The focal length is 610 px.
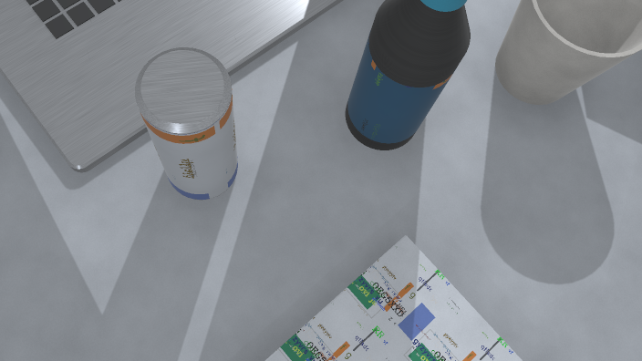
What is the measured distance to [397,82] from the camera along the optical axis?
37.7cm

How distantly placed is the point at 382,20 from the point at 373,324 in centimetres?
20.1

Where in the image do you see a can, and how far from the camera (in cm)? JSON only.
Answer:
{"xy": [190, 119], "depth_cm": 32.7}

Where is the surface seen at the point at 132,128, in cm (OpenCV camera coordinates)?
(-14.0, -3.8, 45.1)

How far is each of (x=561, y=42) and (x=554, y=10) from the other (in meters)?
0.099

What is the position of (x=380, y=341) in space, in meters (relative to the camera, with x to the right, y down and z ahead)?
(0.040, 0.109, 0.417)

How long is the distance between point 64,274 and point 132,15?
0.207 meters

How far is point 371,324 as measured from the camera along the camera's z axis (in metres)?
0.420

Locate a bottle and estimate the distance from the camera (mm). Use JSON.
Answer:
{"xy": [412, 52], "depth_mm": 351}

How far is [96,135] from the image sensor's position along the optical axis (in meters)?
0.446

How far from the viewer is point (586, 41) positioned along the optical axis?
49.2cm

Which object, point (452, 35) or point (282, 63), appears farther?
point (282, 63)

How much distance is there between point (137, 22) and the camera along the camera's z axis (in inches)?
18.86

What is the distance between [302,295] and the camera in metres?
0.437

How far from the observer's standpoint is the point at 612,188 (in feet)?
1.601

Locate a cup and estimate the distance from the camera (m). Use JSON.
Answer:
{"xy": [584, 13], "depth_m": 0.482}

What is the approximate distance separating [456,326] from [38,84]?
0.352m

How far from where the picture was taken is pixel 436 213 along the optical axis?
1.531ft

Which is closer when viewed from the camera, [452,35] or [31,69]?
[452,35]
